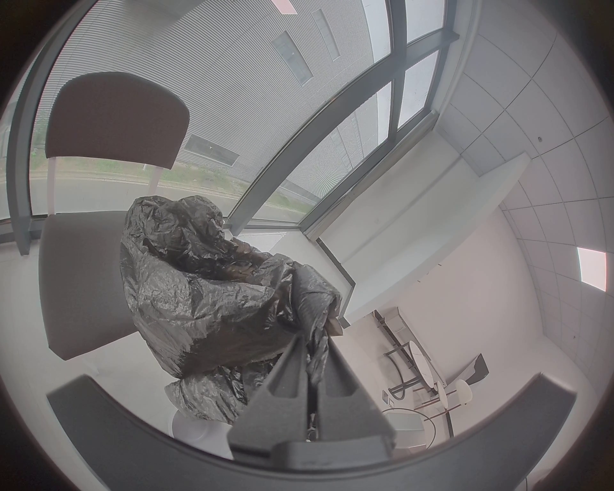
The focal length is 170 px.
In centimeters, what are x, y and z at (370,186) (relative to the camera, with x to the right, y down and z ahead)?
(104.6, -98.0, 252.7)

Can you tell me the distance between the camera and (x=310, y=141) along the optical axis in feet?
3.428

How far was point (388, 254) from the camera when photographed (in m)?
2.581

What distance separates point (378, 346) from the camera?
2005 millimetres

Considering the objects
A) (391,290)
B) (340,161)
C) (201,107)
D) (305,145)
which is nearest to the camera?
(201,107)

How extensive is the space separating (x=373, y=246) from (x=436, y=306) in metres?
1.456

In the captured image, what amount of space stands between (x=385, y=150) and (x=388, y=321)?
267.6cm

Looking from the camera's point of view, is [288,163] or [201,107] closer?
[201,107]

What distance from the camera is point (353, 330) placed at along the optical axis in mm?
1834

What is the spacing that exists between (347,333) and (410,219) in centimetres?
198.6

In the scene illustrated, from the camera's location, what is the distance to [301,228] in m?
2.753

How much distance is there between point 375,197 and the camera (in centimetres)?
252.8

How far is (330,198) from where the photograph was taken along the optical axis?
252.6 cm

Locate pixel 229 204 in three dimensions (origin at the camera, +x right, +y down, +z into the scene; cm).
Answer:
(-64.3, -34.6, 127.5)

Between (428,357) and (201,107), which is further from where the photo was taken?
(428,357)

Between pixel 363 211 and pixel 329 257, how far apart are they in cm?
97.8

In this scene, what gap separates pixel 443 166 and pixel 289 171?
2652mm

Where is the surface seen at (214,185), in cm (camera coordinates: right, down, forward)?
(-63.4, -41.8, 100.5)

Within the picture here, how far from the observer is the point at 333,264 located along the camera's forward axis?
9.400 ft

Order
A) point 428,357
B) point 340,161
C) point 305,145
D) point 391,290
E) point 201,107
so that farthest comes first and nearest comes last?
point 428,357, point 340,161, point 391,290, point 305,145, point 201,107

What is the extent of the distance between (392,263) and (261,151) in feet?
6.903

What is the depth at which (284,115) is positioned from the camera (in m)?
0.881

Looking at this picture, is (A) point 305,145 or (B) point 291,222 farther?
(B) point 291,222
